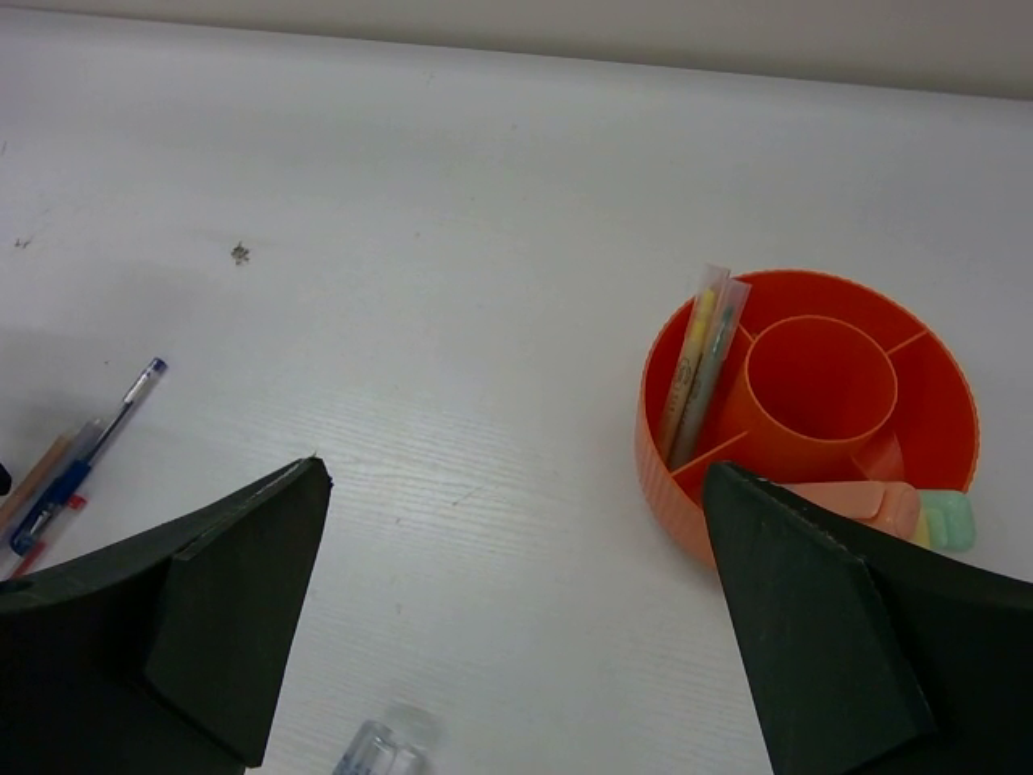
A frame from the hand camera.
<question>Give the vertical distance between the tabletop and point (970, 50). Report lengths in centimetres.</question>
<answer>2.4 cm</answer>
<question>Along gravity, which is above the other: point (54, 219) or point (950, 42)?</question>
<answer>point (950, 42)</answer>
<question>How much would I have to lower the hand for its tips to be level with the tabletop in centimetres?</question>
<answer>22.1 cm</answer>
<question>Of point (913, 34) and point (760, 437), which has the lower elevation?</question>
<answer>point (913, 34)</answer>
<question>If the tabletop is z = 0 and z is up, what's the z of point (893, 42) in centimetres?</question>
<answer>2.7 cm</answer>
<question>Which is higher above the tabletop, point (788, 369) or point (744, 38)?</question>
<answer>point (788, 369)</answer>
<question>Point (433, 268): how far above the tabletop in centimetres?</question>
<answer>0.0 cm</answer>
